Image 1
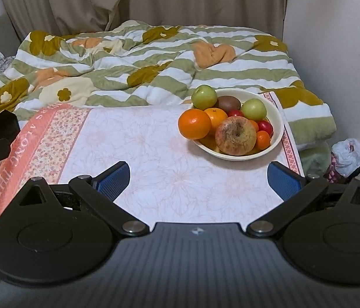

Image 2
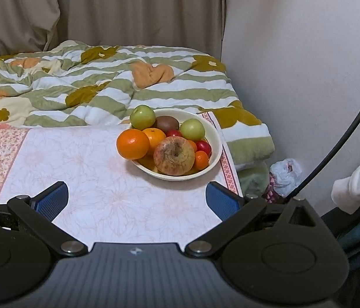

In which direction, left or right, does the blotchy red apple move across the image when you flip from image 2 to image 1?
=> right
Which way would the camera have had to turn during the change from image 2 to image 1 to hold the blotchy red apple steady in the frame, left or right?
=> right
